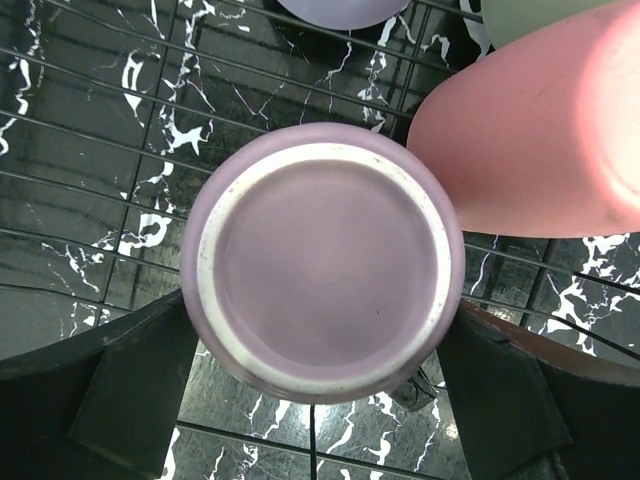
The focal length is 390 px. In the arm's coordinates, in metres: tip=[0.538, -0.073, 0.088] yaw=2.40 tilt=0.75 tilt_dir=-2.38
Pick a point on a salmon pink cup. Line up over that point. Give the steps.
Salmon pink cup: pixel (530, 130)
Spot straight below the gripper: (316, 294)
Gap right in the image ≈ 0.053 m
Gap up in the image ≈ 0.054 m
Image right, in the arm's axes = (cos(yaw), sin(yaw)) = (cos(2.40), sin(2.40)) = (-0.737, 0.675)
Image up, in the arm's axes = (-sin(yaw), cos(yaw)) = (-0.675, -0.737)
Move = gap right × image right + gap up × image up = 0.053 × (-0.737, 0.675) + 0.054 × (-0.675, -0.737) = (-0.076, -0.004) m
Target = tip + move = (0.538, -0.073) + (-0.076, -0.004) = (0.462, -0.077) m
Length of the move = √((-0.076)² + (-0.004)²) = 0.076 m
Lined up already (within 0.02 m)? 0.076 ≥ 0.02, so no
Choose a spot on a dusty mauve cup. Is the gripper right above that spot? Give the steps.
Dusty mauve cup: pixel (322, 262)
Spot straight below the gripper: (316, 294)
Gap right in the image ≈ 0.000 m
Gap up in the image ≈ 0.019 m
Image right, in the arm's axes = (cos(yaw), sin(yaw)) = (cos(2.40), sin(2.40)) = (-0.737, 0.675)
Image up, in the arm's axes = (-sin(yaw), cos(yaw)) = (-0.675, -0.737)
Move = gap right × image right + gap up × image up = 0.000 × (-0.737, 0.675) + 0.019 × (-0.675, -0.737) = (-0.013, -0.014) m
Target = tip + move = (0.538, -0.073) + (-0.013, -0.014) = (0.525, -0.087) m
Length of the move = √((-0.013)² + (-0.014)²) = 0.019 m
Lined up (within 0.02 m)? 0.019 < 0.02, so yes
